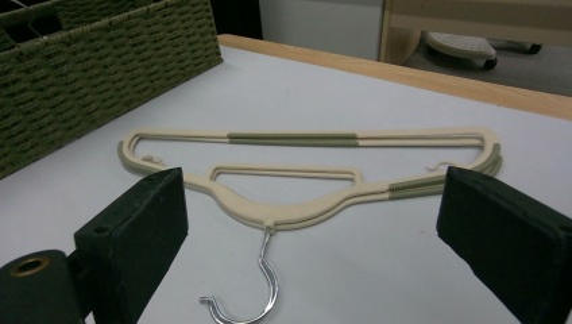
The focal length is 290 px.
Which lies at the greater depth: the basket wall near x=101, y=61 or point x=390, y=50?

Looks like point x=390, y=50.

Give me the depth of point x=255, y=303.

About 20.5 centimetres from the camera.

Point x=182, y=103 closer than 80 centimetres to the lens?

Yes.

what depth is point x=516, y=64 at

That's 159.5 centimetres.

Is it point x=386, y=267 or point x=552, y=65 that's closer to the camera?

Point x=386, y=267 is closest.

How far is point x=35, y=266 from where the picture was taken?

Its depth is about 5.9 centimetres.

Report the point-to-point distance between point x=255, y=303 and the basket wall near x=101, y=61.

Around 35.9 centimetres, point to point.

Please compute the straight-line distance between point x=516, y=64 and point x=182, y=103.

roughly 188.7 centimetres

